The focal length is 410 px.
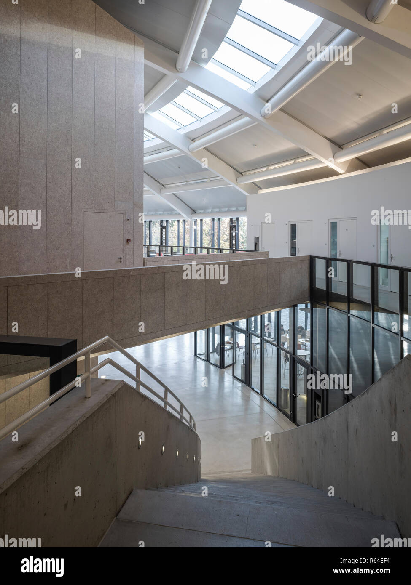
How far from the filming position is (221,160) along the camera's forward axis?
23094mm

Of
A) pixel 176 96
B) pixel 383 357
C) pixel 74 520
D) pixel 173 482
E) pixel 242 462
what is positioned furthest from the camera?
pixel 176 96

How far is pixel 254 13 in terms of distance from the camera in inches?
461

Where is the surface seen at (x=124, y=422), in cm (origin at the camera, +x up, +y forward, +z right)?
(-129, 411, -80)

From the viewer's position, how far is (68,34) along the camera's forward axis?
32.6 ft

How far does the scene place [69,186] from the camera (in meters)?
10.2

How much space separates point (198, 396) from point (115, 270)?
37.1ft

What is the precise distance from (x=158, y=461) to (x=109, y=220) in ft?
24.2

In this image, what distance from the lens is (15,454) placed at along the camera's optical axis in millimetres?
2643

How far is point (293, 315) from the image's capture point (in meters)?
16.4

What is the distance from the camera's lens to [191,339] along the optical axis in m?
28.1

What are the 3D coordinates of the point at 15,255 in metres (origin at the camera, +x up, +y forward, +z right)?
(0.83, 9.36, -4.30)

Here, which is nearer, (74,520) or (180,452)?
(74,520)

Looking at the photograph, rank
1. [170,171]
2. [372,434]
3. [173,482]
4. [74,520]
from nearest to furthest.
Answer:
[74,520] → [372,434] → [173,482] → [170,171]

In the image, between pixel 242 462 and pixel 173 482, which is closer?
pixel 173 482

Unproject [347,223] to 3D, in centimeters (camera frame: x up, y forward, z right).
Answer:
(287, 1709, 587)

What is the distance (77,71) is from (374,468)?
34.5 ft

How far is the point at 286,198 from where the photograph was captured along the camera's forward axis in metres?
21.0

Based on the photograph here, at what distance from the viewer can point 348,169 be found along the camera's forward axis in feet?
57.0

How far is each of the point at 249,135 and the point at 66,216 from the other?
38.0ft

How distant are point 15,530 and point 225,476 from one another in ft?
31.1

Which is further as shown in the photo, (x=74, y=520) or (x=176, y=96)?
(x=176, y=96)

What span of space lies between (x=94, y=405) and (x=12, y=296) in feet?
13.6
